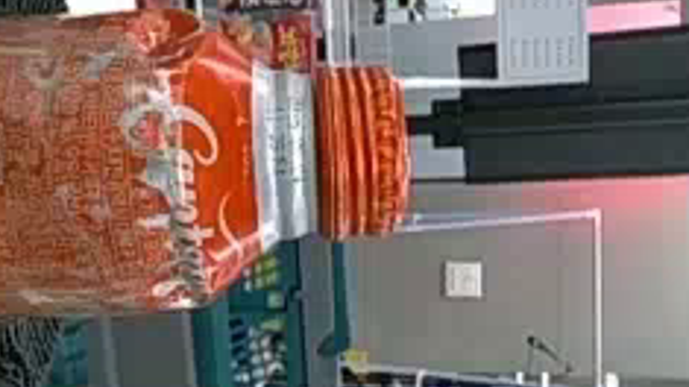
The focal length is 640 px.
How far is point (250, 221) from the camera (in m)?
0.127
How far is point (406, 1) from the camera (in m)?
7.916
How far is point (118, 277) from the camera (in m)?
0.121
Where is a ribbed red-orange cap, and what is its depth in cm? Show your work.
Location: (362, 153)
Edges: (363, 65), (363, 236)
Span in pixels = 236 - 65 = 171 px
Physical span: about 3.6 cm
Distance from the camera = focal length * physical span / span in pixels = 640 * 3.6 / 171 = 13.5 cm
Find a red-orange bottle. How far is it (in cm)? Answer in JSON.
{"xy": [74, 165], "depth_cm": 11.5}
